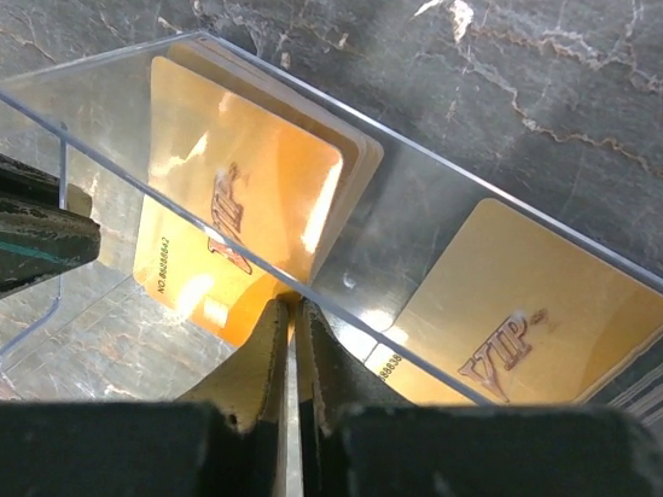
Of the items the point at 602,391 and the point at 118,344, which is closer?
the point at 602,391

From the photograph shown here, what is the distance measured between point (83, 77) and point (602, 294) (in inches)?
6.05

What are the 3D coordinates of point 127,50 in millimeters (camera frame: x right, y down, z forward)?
(-58, -56, 143)

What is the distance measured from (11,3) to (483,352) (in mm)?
173

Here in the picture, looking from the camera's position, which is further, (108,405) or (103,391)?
(103,391)

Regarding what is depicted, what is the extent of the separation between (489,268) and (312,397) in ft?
0.23

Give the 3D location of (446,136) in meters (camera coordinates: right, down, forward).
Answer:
(0.026, -0.026, 0.122)

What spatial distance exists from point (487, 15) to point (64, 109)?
5.11 inches

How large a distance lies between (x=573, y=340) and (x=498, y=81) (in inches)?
2.54

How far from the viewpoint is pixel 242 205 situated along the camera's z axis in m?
0.14

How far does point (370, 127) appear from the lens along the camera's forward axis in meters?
0.13

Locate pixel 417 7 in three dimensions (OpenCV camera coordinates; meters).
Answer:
(0.018, -0.051, 0.111)

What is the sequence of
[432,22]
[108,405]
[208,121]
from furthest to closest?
1. [208,121]
2. [432,22]
3. [108,405]

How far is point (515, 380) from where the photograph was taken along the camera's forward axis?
0.459 feet

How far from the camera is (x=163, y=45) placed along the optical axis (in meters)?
0.14

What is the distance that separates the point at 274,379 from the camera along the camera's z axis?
0.09 meters

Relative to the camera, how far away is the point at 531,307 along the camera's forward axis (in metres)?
0.13

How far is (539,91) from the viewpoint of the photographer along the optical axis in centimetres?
11.0

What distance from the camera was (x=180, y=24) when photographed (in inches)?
5.27

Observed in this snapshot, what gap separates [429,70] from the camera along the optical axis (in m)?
0.12

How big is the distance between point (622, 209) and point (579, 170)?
1.2cm

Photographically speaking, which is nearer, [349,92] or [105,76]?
[349,92]

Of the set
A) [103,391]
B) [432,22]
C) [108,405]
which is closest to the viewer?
[108,405]
